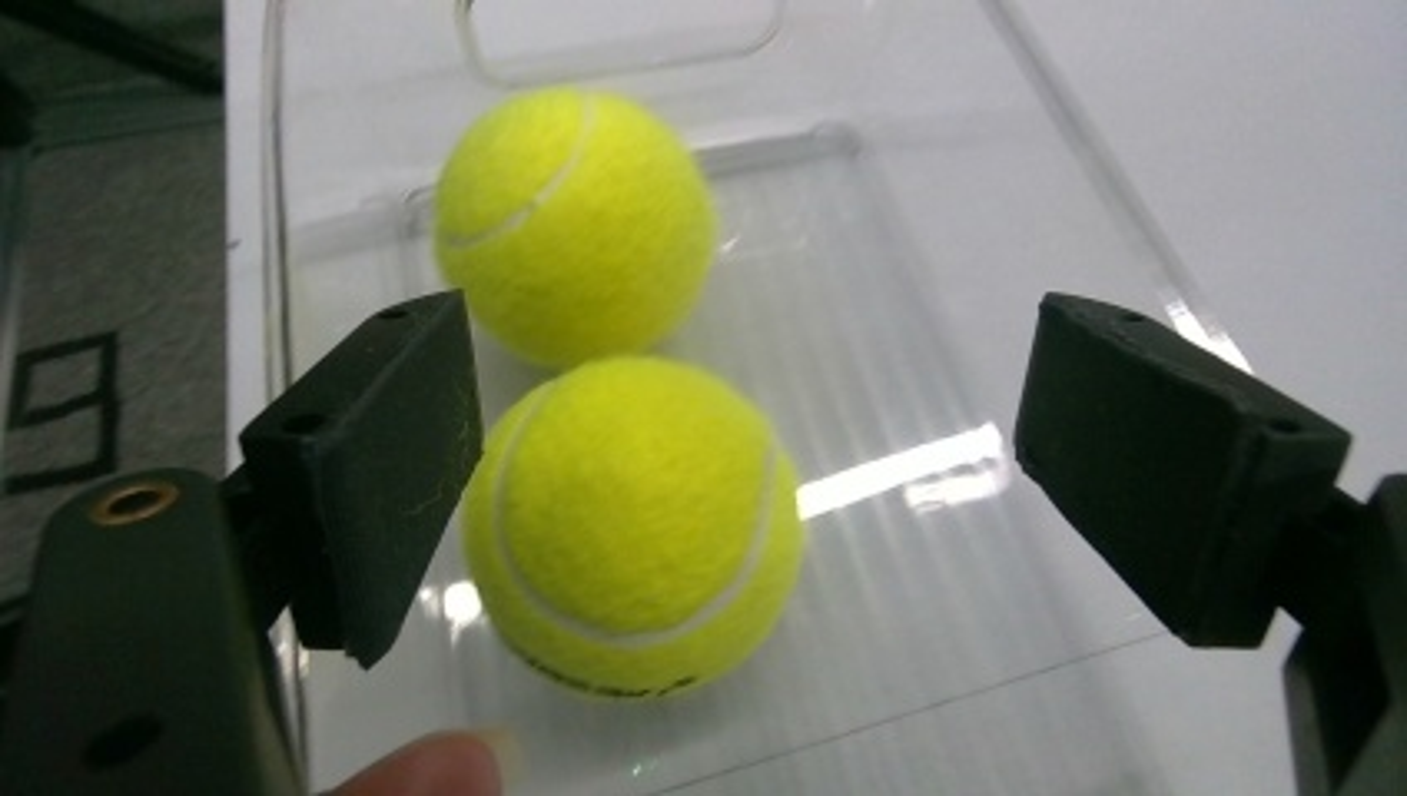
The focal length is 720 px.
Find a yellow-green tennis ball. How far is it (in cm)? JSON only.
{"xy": [632, 522], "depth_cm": 12.2}
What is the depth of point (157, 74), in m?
1.063
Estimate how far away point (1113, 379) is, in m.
0.087
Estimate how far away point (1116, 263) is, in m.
0.231
